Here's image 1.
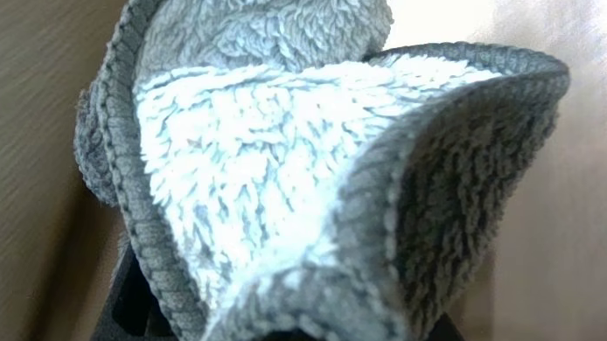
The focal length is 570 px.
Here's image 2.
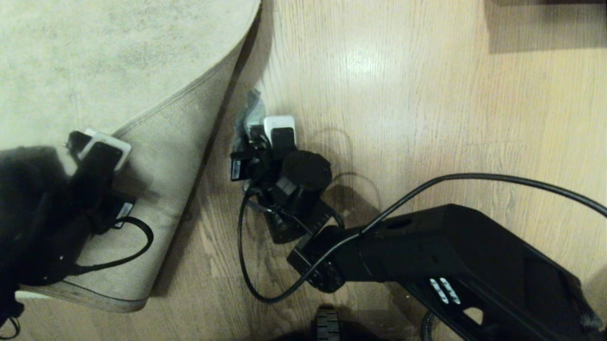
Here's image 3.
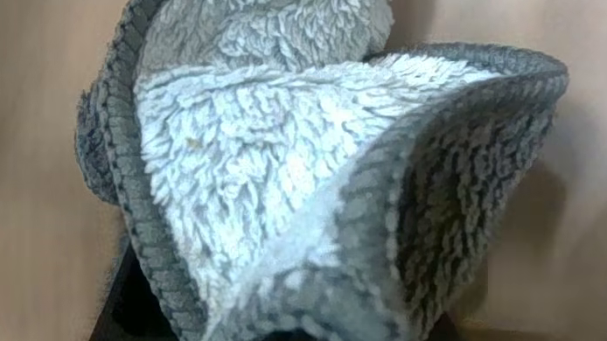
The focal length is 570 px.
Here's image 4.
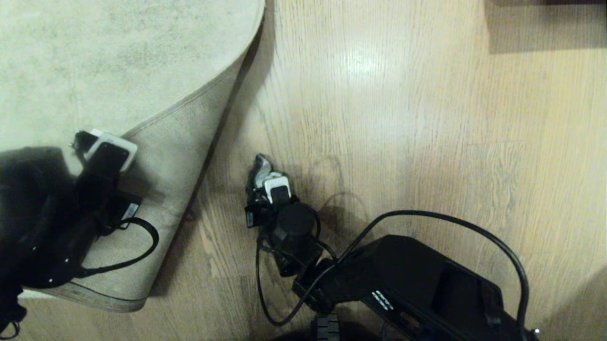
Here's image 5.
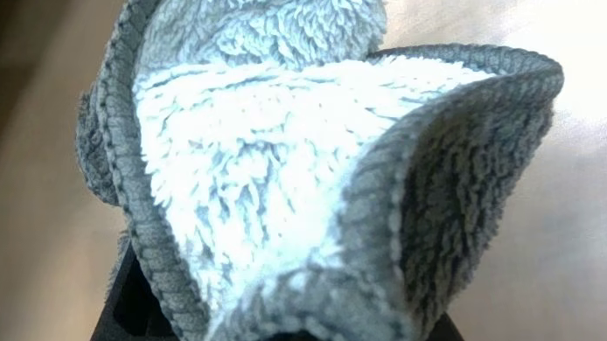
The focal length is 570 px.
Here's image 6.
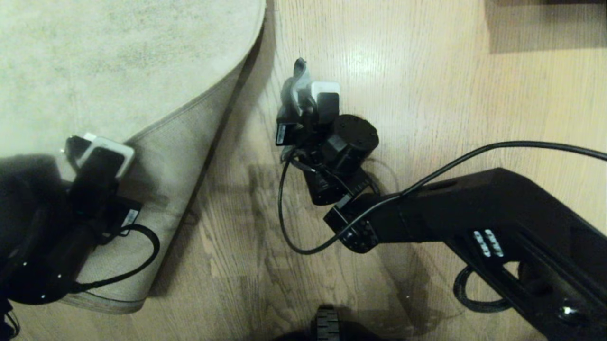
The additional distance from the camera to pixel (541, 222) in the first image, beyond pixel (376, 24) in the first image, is 0.05 metres.
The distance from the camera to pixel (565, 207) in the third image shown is 0.15 metres.
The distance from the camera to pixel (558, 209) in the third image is 0.15 metres.
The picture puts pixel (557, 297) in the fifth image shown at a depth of 0.15 metres.
